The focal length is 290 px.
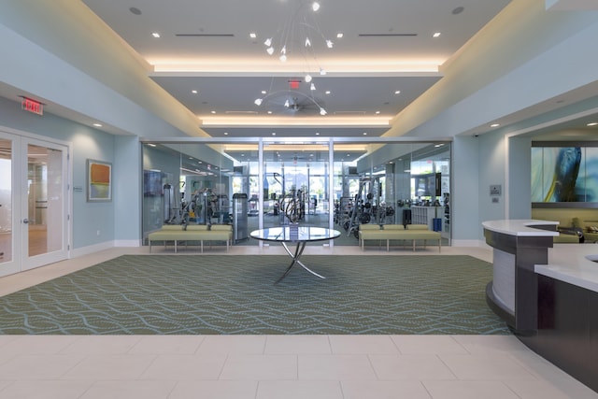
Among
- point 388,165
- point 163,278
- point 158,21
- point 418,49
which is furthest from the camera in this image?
point 388,165

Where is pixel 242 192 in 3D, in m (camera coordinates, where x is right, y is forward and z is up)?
(-1.84, 9.46, 0.24)

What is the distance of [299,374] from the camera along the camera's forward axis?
2.31m

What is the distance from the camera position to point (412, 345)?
9.09 ft

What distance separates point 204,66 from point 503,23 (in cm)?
724

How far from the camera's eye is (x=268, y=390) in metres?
2.11

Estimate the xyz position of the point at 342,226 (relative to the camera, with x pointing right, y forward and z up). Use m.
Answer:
(1.65, 11.04, -1.03)

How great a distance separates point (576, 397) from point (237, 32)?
738 cm

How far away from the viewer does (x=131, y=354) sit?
2.60 m

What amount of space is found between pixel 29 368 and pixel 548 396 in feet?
13.1

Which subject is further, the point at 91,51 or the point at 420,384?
the point at 91,51

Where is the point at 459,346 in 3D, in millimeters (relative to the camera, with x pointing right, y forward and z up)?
(1517, 2754, -1388)

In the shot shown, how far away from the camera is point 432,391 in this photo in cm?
209

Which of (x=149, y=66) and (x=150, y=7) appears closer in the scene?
(x=150, y=7)

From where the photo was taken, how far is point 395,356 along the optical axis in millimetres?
2576

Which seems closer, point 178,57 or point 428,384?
point 428,384

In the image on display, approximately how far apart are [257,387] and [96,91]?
7.11 m

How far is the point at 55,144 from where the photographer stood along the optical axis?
6.31m

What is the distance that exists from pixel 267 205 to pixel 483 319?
21.1 feet

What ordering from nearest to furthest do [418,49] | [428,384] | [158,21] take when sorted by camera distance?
[428,384] → [158,21] → [418,49]

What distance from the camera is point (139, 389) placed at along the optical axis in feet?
6.95

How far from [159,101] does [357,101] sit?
641 cm

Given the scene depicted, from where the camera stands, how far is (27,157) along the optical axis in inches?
225
